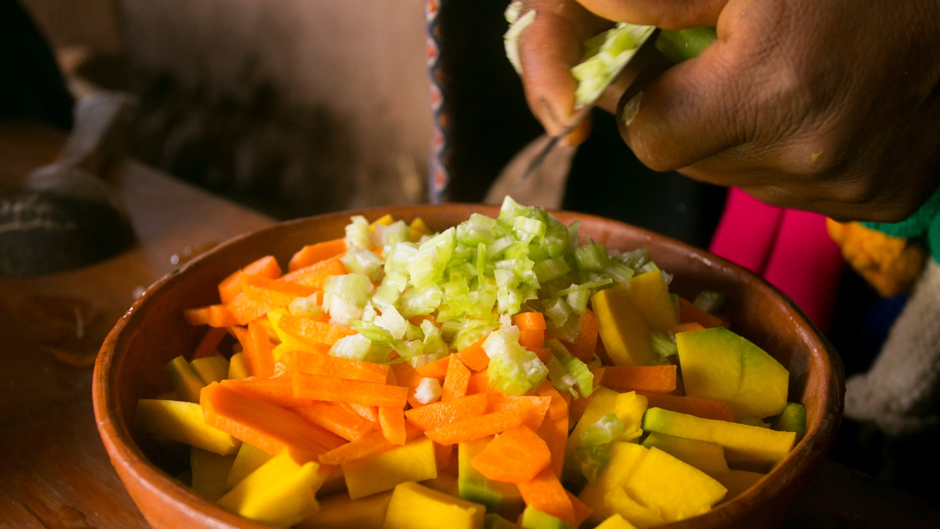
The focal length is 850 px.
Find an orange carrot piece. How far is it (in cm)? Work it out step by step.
Position in the image: (263, 423)
Opposite edges: (199, 399), (333, 448)
Span in the image = √((333 − 199)² + (448 − 399)²) = 143 px
Real span ≈ 4.8 cm
Depth = focal length × real span ÷ span in the image = 850 × 4.8 ÷ 143 = 28.5 cm
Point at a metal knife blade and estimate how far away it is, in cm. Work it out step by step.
Position in the image: (587, 106)
Opposite edges: (522, 179), (657, 28)
Span in the image = √((657 − 522)² + (179 − 28)²) = 203 px
Real span ≈ 6.9 cm
Depth = focal length × real span ÷ span in the image = 850 × 6.9 ÷ 203 = 28.9 cm
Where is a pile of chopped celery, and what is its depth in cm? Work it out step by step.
Position in the image: (473, 293)
Opposite edges: (293, 304), (653, 267)
Span in the image = √((653 − 293)² + (304 − 267)²) = 362 px
Real span ≈ 14.1 cm
Depth = focal length × real span ÷ span in the image = 850 × 14.1 ÷ 362 = 33.1 cm
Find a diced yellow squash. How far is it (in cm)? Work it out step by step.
Position in the image: (724, 436)
Opposite edges: (645, 417), (787, 451)
Span in the image = √((787 − 645)² + (451 − 417)²) = 146 px
Real span ≈ 5.0 cm
Depth = focal length × real span ÷ span in the image = 850 × 5.0 ÷ 146 = 29.1 cm
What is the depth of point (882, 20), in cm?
29.5
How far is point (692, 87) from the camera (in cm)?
30.2
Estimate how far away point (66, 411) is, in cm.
40.1
